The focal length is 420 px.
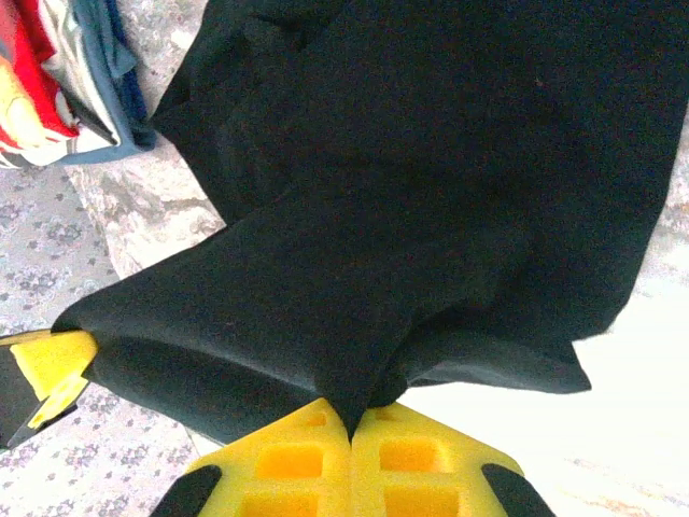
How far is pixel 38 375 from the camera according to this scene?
0.764ft

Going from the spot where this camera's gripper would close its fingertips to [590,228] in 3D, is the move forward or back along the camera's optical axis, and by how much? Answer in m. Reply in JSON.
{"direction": "forward", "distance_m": 0.096}

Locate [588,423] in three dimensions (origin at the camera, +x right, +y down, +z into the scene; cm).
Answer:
(13.9, 9.5, 23.9)

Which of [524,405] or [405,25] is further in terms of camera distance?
[524,405]

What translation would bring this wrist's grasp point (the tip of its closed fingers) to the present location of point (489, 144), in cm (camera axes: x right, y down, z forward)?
(6.8, -9.1, 10.9)

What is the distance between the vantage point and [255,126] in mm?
287

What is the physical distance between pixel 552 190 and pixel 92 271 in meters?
0.738

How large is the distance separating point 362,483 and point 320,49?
0.235 m

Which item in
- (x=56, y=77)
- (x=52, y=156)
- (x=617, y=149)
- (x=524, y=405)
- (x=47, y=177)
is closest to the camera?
(x=617, y=149)

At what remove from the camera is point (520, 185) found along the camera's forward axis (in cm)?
20.0

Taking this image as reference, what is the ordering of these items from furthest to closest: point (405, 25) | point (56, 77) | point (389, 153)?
point (56, 77), point (389, 153), point (405, 25)

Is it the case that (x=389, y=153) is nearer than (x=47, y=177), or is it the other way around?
(x=389, y=153)

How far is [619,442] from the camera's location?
0.232 metres

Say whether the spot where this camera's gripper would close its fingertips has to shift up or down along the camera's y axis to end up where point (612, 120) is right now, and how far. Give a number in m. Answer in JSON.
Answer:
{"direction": "up", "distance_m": 0.092}

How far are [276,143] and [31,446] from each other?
67.6cm

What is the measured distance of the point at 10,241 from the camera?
630 mm

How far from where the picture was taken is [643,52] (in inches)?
6.08

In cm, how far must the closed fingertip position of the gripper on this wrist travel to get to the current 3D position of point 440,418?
25.3

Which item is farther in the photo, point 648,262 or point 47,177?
point 47,177

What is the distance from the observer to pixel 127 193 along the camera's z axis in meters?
0.524

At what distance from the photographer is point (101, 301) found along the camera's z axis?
232mm

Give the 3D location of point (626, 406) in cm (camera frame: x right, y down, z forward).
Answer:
(14.8, 7.8, 22.1)

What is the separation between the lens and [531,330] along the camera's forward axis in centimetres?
20.4

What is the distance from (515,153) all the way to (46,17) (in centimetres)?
38.1

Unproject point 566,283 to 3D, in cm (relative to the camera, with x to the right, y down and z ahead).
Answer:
(10.7, 1.2, 20.3)

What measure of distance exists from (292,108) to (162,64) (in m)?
0.173

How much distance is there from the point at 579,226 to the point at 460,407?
6.55 inches
